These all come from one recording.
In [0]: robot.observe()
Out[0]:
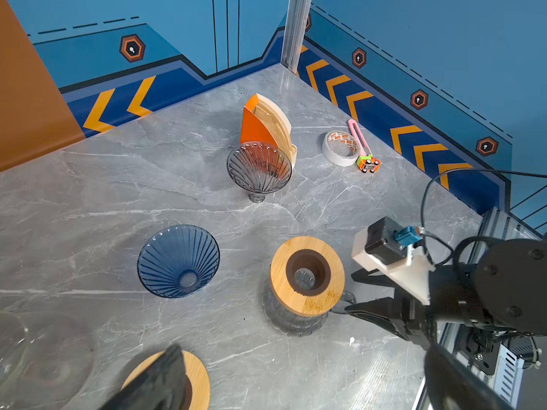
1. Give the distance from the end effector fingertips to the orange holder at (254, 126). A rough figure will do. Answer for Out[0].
17 inches
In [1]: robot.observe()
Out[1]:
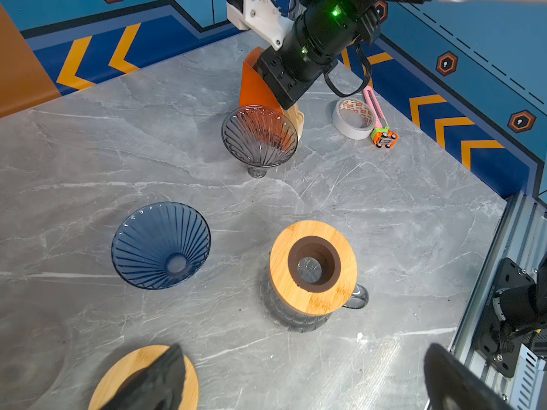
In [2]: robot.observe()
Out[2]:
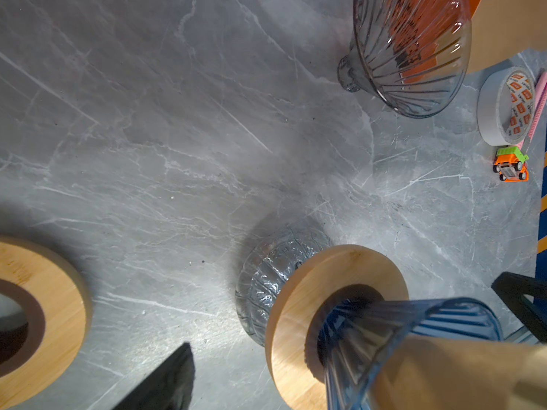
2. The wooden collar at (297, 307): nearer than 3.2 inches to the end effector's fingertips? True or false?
true
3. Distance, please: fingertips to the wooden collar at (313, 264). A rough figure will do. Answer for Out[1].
8 inches
